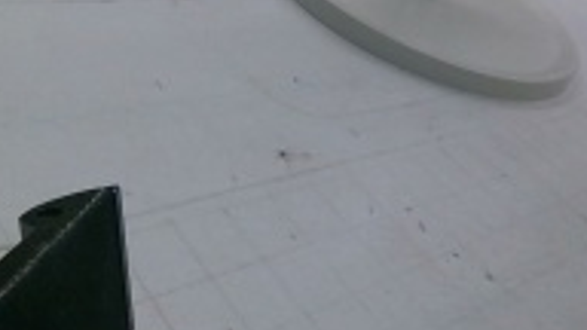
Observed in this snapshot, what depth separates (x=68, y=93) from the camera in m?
0.246

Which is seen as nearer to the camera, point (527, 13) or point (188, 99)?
point (188, 99)

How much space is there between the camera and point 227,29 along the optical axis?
323 millimetres

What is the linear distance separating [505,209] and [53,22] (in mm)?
203

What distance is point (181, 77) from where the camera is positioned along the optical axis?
0.278 m

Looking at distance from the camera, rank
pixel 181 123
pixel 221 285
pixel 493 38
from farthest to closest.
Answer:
pixel 493 38 → pixel 181 123 → pixel 221 285

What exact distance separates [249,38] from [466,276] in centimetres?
15.7

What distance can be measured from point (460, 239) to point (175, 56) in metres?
0.141

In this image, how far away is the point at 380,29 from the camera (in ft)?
1.149

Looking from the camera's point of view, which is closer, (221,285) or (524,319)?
(221,285)

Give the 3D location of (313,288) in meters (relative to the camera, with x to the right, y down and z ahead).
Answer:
(0.006, 0.039, 0.208)

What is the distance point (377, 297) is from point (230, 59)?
0.138 meters

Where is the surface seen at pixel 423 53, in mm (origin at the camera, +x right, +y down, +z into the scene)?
(68, -58, 344)

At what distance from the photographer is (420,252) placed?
23.9cm

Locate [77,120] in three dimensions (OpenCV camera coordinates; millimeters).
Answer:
(-75, -15, 237)

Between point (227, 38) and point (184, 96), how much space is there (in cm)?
5.8

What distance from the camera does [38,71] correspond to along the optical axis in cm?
25.1

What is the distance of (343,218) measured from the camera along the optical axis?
23.9 centimetres

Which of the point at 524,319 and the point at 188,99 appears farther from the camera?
the point at 188,99

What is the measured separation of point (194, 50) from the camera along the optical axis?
0.298m

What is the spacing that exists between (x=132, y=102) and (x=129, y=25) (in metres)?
0.057

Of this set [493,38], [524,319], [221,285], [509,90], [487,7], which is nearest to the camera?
[221,285]

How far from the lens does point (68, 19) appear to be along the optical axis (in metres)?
0.284
